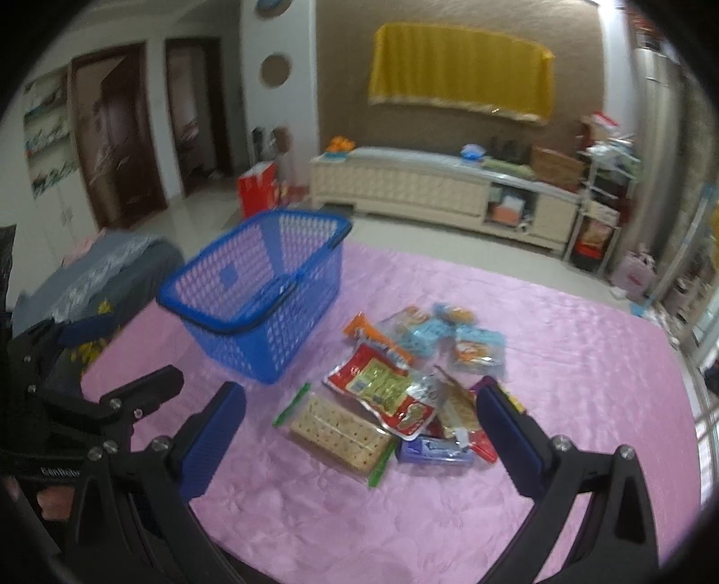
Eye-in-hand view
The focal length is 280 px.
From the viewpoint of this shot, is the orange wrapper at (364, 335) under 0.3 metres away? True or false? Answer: false
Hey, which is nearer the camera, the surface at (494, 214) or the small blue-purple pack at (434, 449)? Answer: the small blue-purple pack at (434, 449)
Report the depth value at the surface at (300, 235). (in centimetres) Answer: about 42.9 centimetres
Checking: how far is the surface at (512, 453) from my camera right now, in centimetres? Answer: about 7.4 centimetres
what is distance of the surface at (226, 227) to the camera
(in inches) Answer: about 66.8 inches
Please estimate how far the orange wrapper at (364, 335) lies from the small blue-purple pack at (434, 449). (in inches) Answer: about 6.8 inches
